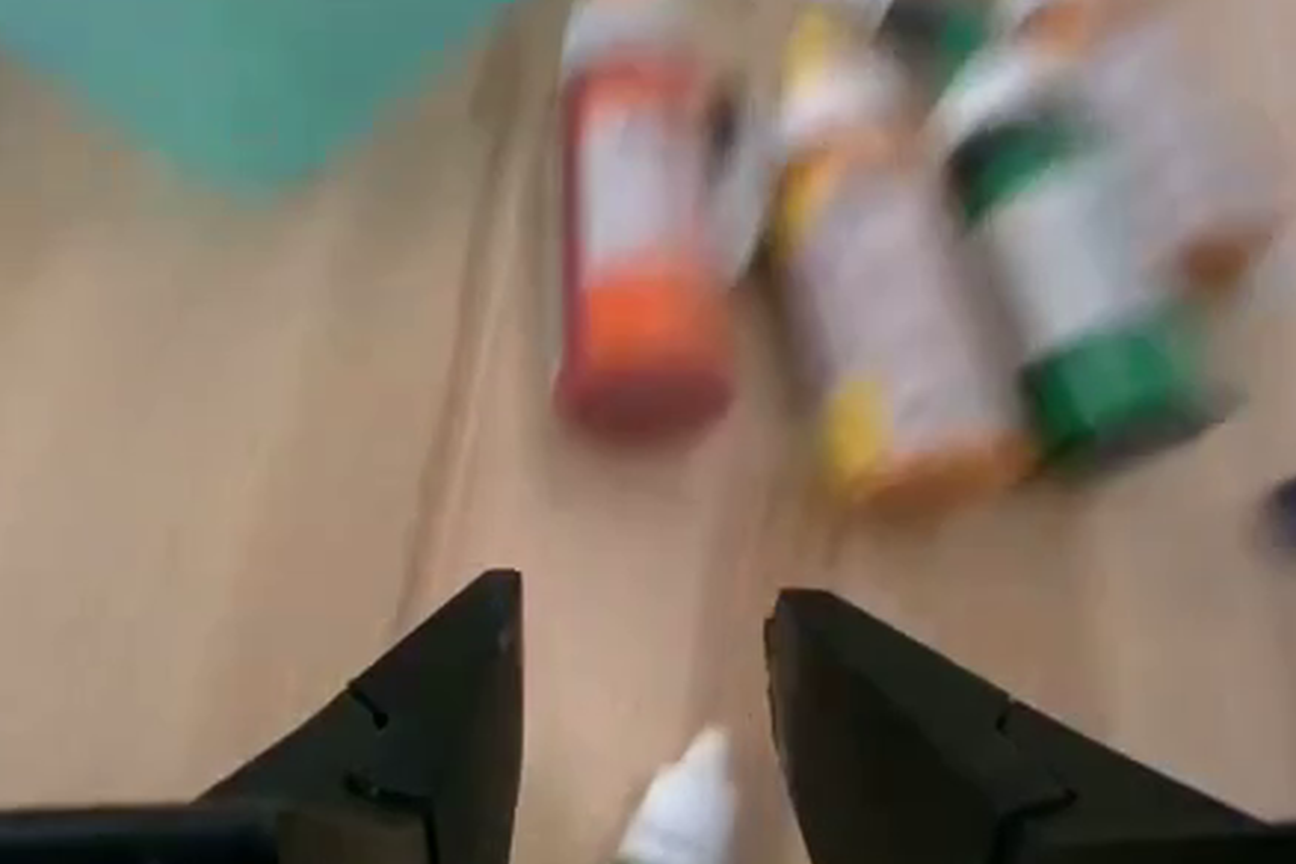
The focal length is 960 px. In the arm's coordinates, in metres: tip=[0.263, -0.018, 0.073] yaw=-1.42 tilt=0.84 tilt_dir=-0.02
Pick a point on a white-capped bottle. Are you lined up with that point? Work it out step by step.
White-capped bottle: pixel (658, 856)
Where the gripper would land, going straight down: (552, 738)
Gap right in the picture ~ 0.017 m
Gap up in the picture ~ -0.020 m
Picture right, in the arm's axes = (cos(yaw), sin(yaw)) = (cos(-1.42), sin(-1.42)) = (0.150, -0.989)
Picture up, in the arm's axes = (-sin(yaw), cos(yaw)) = (0.989, 0.150)
Move = gap right * picture right + gap up * picture up = 0.017 * (0.150, -0.989) + (-0.020) * (0.989, 0.150) = (-0.017, -0.020) m
New position = tip + move = (0.263, -0.018) + (-0.017, -0.020) = (0.246, -0.038) m
Length of the move = sqrt((-0.017)**2 + (-0.020)**2) = 0.026 m
Lined up (within 0.02 m)? 0.026 >= 0.02, so no
